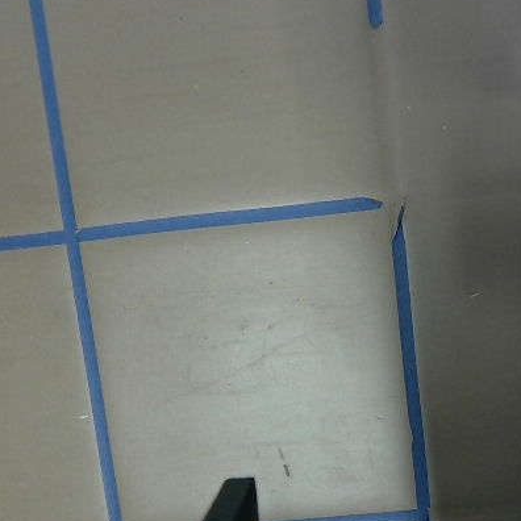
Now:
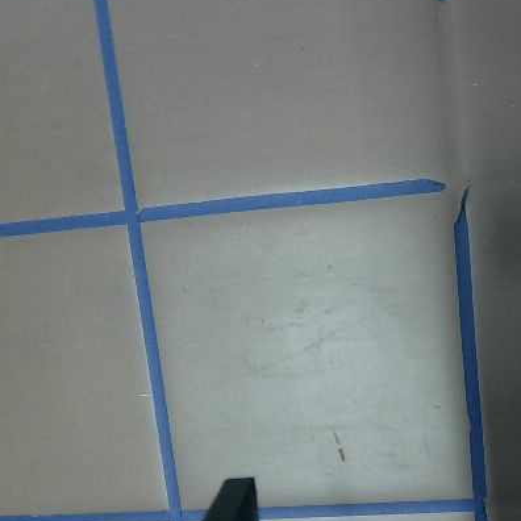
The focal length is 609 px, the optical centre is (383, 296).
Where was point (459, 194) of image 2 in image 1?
[396, 211]
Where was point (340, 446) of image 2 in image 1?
[284, 462]
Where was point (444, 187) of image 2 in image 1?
[381, 205]
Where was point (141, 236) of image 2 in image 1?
[80, 255]
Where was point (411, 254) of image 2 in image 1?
[351, 270]
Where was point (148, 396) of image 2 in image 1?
[87, 418]
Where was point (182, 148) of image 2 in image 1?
[122, 168]
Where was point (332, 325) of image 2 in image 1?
[274, 341]
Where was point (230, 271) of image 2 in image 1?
[172, 290]
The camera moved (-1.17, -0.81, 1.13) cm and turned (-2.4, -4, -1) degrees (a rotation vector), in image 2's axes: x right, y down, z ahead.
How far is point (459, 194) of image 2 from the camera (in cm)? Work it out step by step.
Same point in image 1: (396, 211)
Lens distortion: small
Without the rotation = (396, 211) rotated by (2.4, 4, 1) degrees = (441, 185)
Parallax in x = 441 - 459 = -18 px
Pixels from centre = 441 - 383 = 58 px
Depth = (focal length * move right - pixels from centre * move ahead) / parallax = (609 * (-1.17) - 58 * 1.13) / (-18) = (-712.53 - 65.54) / (-18) = -778.07 / (-18) = 43.2 cm
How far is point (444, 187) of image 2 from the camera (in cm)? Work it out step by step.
Same point in image 1: (381, 205)
Lens distortion: small
Without the rotation = (381, 205) rotated by (2.4, 4, 1) degrees = (426, 179)
Parallax in x = 426 - 444 = -18 px
Pixels from centre = 426 - 383 = 43 px
Depth = (focal length * move right - pixels from centre * move ahead) / parallax = (609 * (-1.17) - 43 * 1.13) / (-18) = (-712.53 - 48.59) / (-18) = -761.12 / (-18) = 42.3 cm
